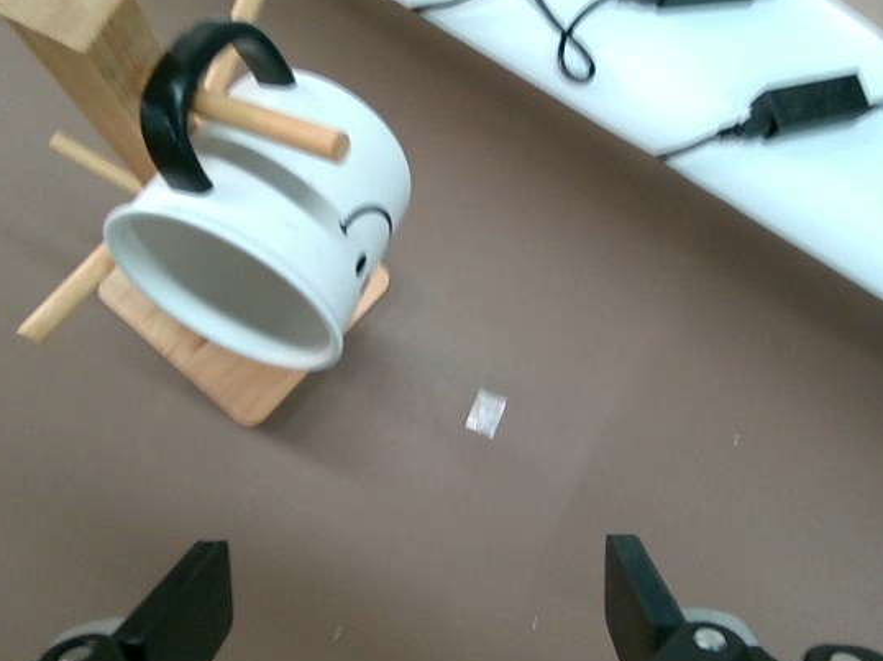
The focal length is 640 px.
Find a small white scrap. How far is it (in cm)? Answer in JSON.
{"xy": [489, 414], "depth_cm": 50.6}
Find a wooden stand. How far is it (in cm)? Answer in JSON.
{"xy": [237, 379], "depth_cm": 47.0}
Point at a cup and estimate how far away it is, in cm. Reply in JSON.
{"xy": [261, 241], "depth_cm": 20.3}
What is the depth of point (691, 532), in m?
0.512
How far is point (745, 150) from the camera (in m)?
0.608
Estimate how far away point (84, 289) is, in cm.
24.8
